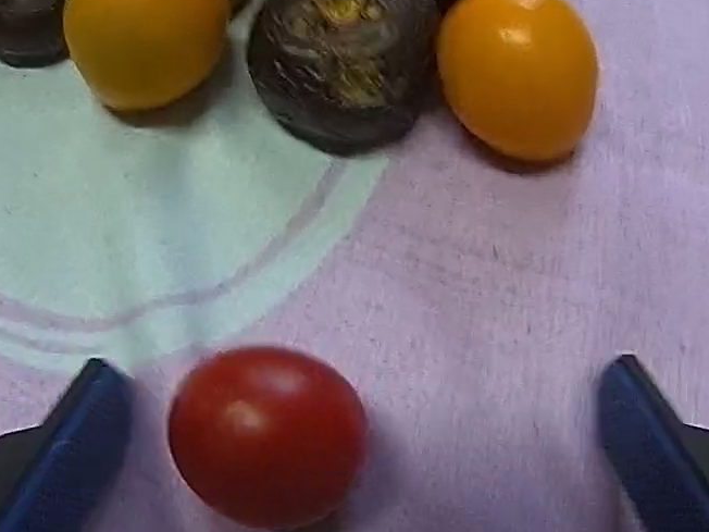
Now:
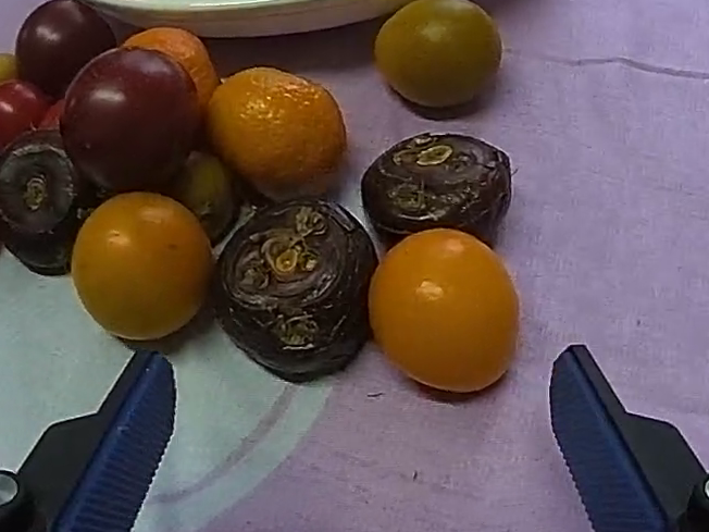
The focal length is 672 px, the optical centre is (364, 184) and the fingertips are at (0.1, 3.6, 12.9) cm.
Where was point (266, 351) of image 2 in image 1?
[317, 114]
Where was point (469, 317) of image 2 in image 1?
[553, 68]
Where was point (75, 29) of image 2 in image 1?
out of view
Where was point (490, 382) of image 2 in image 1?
[569, 148]
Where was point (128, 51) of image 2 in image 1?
out of view
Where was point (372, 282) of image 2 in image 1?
[441, 32]
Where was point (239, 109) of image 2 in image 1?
out of view
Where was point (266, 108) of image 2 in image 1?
out of view
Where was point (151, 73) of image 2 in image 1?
out of view
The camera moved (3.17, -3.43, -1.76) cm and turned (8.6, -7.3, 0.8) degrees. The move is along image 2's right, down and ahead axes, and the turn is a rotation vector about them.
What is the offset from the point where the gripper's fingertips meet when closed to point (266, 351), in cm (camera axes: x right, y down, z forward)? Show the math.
Match in image 1: (317, 114)
Lens distortion: small
Corrected for the turn = (317, 114) rotated by (-8.6, 7.3, -0.8) degrees = (403, 215)
Shift in x = 403 − 266 = 137 px
Pixels from centre = 403 − 364 = 39 px
Depth = (focal length × move right − pixels from centre × move ahead) ÷ shift = (672 × 3.17 − 39 × (-1.76)) ÷ 137 = (2130.24 − (-68.64)) ÷ 137 = 2198.88 ÷ 137 = 16.1 cm
Right of the camera = (x − centre x) × depth ÷ focal length = (266 − 364) × 16.1 ÷ 672 = -2.3 cm
Down from the camera = (y − centre y) × depth ÷ focal length = (351 − 184) × 16.1 ÷ 672 = 4.0 cm
From the fingertips = (right, down, depth) − fingertips = (-2.3, 4.0, 16.1) − (0.1, 3.6, 12.9) = (-2.4, 0.4, 3.2) cm
Would the fingertips close on that exact spot? no
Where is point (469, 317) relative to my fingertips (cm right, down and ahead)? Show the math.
Match in image 1: (553, 68)
Lens distortion: small
Corrected for the turn = (553, 68) rotated by (-8.6, 7.3, -0.8) degrees = (645, 164)
Shift in x = 645 − 469 = 176 px
Pixels from centre = 645 − 364 = 281 px
Depth = (focal length × move right − pixels from centre × move ahead) ÷ shift = (672 × 3.17 − 281 × (-1.76)) ÷ 176 = (2130.24 − (-494.56)) ÷ 176 = 2624.8 ÷ 176 = 14.9 cm
Right of the camera = (x − centre x) × depth ÷ focal length = (469 − 364) × 14.9 ÷ 672 = 2.3 cm
Down from the camera = (y − centre y) × depth ÷ focal length = (317 − 184) × 14.9 ÷ 672 = 2.9 cm
From the fingertips = (right, down, depth) − fingertips = (2.3, 2.9, 14.9) − (0.1, 3.6, 12.9) = (2.2, -0.7, 2.0) cm
Would the fingertips close on that exact spot? no
